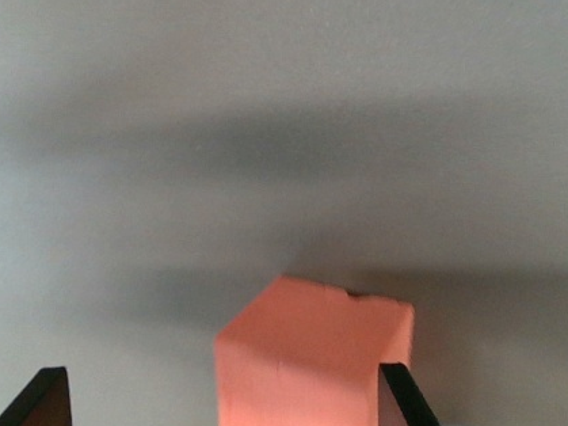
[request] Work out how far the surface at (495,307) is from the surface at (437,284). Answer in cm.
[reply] 2.4 cm
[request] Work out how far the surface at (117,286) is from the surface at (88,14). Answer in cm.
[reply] 15.5 cm
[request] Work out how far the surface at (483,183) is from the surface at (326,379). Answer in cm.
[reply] 9.5 cm
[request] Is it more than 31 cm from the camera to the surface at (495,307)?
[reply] no
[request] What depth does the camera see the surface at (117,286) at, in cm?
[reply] 31.0 cm
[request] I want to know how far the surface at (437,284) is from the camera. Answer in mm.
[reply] 223 mm
